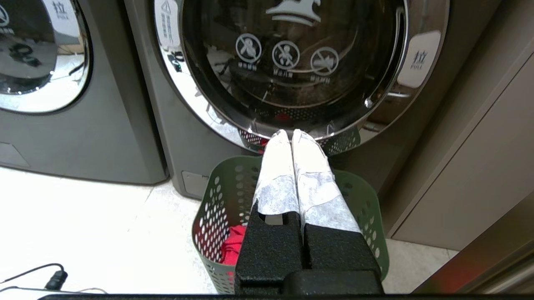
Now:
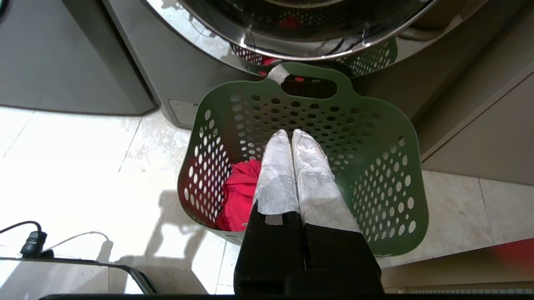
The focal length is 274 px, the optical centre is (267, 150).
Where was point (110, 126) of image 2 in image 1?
[125, 193]
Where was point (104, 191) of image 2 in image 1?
[111, 250]
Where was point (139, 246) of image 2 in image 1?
out of view
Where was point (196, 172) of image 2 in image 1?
[204, 224]
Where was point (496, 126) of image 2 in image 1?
[444, 198]
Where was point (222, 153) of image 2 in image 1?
[224, 216]
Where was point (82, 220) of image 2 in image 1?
[86, 277]
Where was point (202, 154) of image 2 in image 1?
[209, 211]
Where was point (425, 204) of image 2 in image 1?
[387, 254]
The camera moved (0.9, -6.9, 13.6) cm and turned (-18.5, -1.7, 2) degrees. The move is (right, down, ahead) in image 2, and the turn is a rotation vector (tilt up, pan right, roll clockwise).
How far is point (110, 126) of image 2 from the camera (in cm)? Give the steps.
In image 1: (125, 193)
Lens distortion: small
Without the rotation = (125, 193) rotated by (18.5, 1.7, -2) degrees = (135, 109)
Parallax in x = 135 − 110 = 25 px
Pixels from centre = 135 − 267 = -132 px
Depth = (focal length × move right − pixels from centre × move ahead) / parallax = (274 × 0.9 − (-132) × 13.6) / 25 = (246.6 − (-1795.2)) / 25 = 2041.8 / 25 = 81.7 cm
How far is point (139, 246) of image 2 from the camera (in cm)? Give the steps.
In image 1: out of view, so can't triangulate
Depth ≈ 65.5 cm
